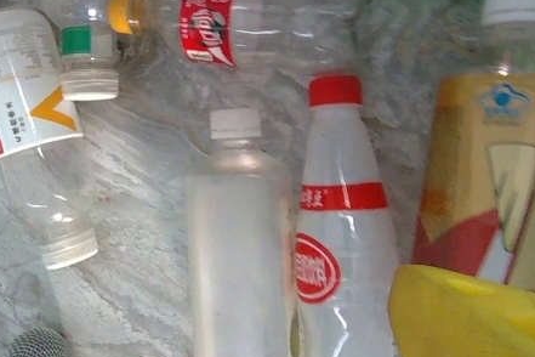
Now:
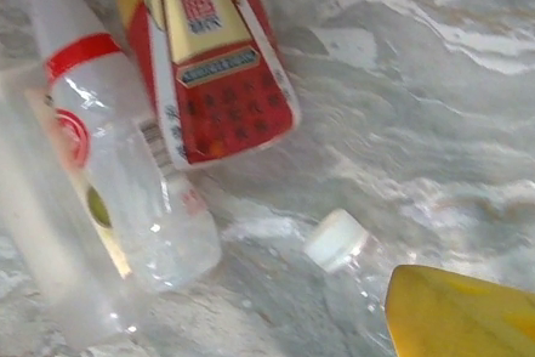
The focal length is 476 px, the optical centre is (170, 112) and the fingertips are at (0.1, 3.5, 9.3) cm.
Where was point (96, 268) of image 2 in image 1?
out of view
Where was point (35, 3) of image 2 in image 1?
[327, 124]
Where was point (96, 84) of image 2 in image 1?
[368, 237]
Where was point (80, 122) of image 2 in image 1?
[337, 266]
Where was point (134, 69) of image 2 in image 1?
[394, 235]
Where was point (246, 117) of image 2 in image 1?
out of view
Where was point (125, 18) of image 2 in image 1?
[464, 215]
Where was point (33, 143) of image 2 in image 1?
[271, 256]
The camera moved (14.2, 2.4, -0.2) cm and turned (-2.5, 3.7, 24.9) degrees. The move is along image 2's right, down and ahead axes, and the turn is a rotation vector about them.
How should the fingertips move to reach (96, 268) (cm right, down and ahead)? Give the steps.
Same point in image 1: out of view, so can't triangulate
Depth ≈ 27.2 cm
Right of the camera = (x - centre x) * depth / focal length = (96 - 170) * 27.2 / 476 = -4.2 cm
Down from the camera = (y - centre y) * depth / focal length = (268 - 112) * 27.2 / 476 = 8.9 cm
From the fingertips = (right, down, depth) - fingertips = (-4.2, 8.9, 27.2) - (0.1, 3.5, 9.3) = (-4.3, 5.4, 17.9) cm
Between the fingers? no
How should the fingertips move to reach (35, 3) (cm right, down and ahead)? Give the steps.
Same point in image 1: (327, 124)
Lens distortion: small
Corrected for the turn = (327, 124) rotated by (2.5, -3.7, -24.9) degrees = (281, 44)
Shift in x = 281 - 35 = 246 px
Pixels from centre = 281 - 170 = 111 px
Depth = (focal length * move right - pixels from centre * move ahead) / shift = (476 * 14.2 - 111 * (-0.2)) / 246 = (6759.2 - (-22.2)) / 246 = 6781.4 / 246 = 27.6 cm
Right of the camera = (x - centre x) * depth / focal length = (35 - 170) * 27.6 / 476 = -7.8 cm
Down from the camera = (y - centre y) * depth / focal length = (3 - 112) * 27.6 / 476 = -6.3 cm
From the fingertips = (right, down, depth) - fingertips = (-7.8, -6.3, 27.6) - (0.1, 3.5, 9.3) = (-7.9, -9.8, 18.3) cm
Between the fingers? no
